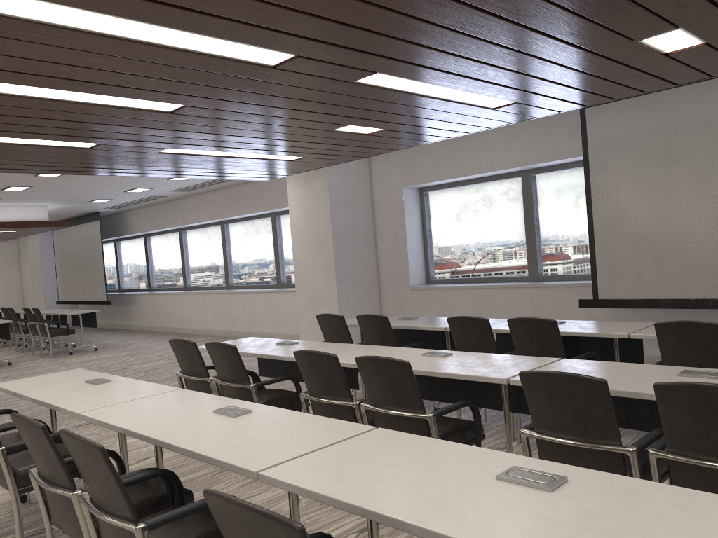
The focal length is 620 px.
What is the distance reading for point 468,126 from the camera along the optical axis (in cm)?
530

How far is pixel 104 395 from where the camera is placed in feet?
11.5

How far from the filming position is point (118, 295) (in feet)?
51.8

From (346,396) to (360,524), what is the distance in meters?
0.69

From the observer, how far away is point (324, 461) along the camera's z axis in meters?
2.08

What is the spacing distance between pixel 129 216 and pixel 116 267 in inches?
92.4

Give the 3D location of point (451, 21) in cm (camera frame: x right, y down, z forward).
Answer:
(41, -111, 277)

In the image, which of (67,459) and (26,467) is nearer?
(67,459)

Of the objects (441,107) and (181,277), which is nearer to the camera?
(441,107)

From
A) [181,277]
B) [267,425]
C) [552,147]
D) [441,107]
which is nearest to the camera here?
[267,425]

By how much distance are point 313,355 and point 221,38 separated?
1.73 meters

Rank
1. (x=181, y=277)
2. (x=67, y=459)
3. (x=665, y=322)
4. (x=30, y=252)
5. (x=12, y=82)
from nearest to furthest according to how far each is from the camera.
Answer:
(x=67, y=459)
(x=12, y=82)
(x=665, y=322)
(x=181, y=277)
(x=30, y=252)

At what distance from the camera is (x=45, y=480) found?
8.30 feet

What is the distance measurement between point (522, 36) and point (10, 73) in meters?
2.49

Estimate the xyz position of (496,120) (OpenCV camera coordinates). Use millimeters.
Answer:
(1137, -1232, 5156)

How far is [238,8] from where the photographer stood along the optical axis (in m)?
2.44

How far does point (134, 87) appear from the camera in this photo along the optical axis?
338 centimetres

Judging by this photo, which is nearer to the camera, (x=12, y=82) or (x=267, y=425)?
(x=267, y=425)

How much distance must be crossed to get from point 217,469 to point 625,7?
12.5ft

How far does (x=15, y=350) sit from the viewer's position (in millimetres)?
13007

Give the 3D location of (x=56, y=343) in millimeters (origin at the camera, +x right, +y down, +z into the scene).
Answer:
(-6675, 1642, 13718)

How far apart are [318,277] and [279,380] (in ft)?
15.4

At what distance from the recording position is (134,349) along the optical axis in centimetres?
1154
